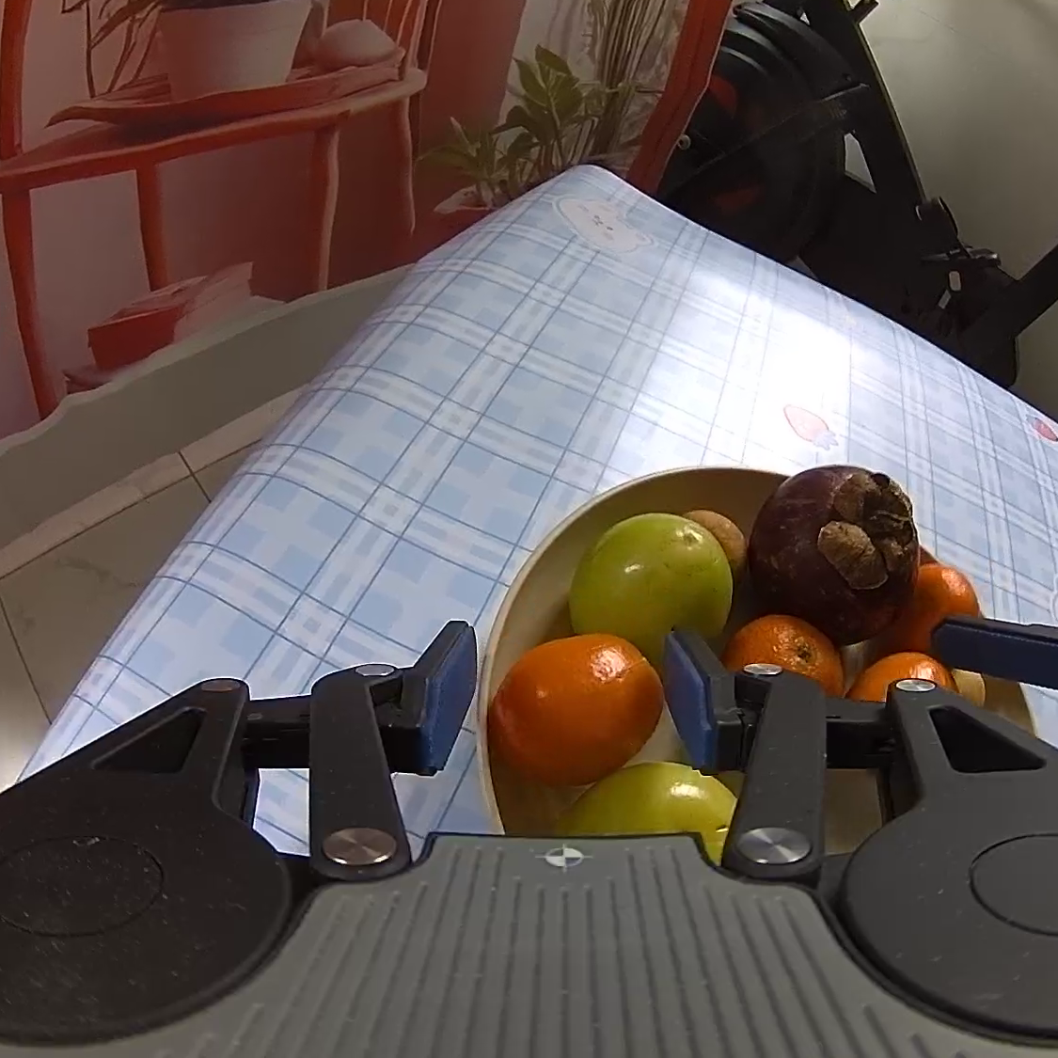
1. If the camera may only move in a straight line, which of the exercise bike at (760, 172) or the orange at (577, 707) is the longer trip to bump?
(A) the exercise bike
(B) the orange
A
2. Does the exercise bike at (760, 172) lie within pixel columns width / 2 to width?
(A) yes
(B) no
A
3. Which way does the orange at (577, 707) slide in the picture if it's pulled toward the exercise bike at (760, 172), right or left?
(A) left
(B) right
B
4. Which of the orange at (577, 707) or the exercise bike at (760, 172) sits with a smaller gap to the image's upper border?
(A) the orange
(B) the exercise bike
B
